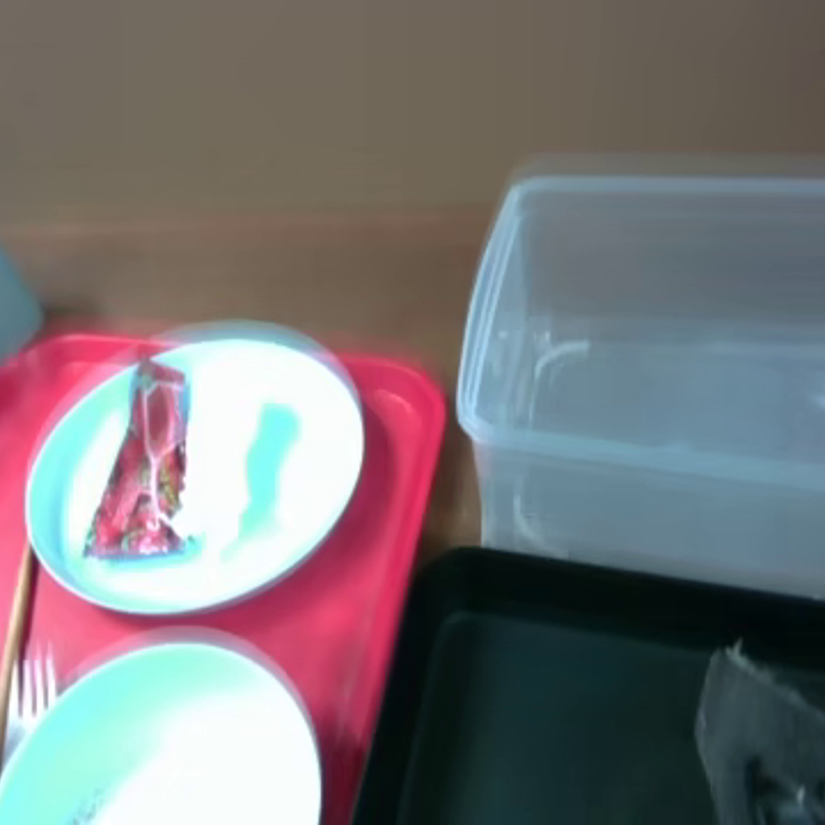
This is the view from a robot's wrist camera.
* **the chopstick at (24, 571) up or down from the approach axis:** down
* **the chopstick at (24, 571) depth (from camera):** 15.1 inches
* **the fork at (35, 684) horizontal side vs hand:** left
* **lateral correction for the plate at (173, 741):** left
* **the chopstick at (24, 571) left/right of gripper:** left
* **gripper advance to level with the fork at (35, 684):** 7.3 inches
